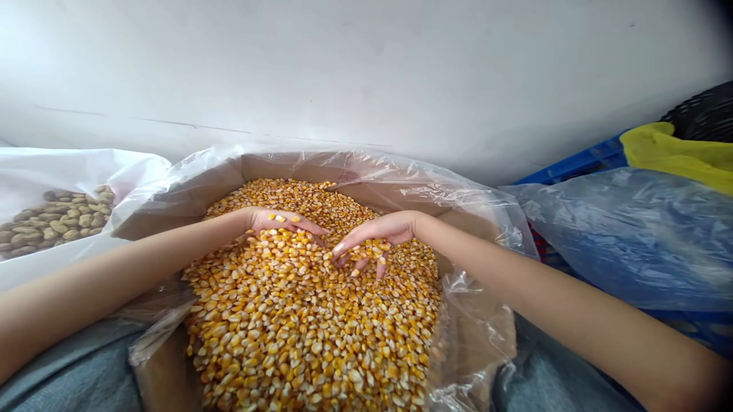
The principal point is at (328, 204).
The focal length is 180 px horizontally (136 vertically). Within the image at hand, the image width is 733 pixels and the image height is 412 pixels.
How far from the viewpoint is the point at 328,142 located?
0.334 meters

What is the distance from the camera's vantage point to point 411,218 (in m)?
0.219

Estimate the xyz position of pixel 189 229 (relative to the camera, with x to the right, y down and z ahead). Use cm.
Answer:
(-15.3, 3.7, 19.9)

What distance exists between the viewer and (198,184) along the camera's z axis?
0.248m

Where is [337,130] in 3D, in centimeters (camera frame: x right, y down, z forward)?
(2.0, -18.6, 33.9)

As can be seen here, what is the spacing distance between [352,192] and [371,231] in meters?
0.223

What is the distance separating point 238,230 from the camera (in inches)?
9.09

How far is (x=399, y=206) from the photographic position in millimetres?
388

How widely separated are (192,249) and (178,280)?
2.51 inches

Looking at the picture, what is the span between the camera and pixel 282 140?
12.66 inches

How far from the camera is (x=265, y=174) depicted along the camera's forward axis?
0.335 meters

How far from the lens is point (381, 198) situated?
39.1cm

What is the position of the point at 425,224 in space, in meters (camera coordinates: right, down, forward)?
(0.118, 0.032, 0.216)

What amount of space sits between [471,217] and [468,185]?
0.068 m

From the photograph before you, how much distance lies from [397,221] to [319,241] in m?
0.110

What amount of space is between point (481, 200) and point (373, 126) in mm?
253

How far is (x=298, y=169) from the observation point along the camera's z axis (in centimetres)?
33.2

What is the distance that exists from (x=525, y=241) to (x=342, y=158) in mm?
294
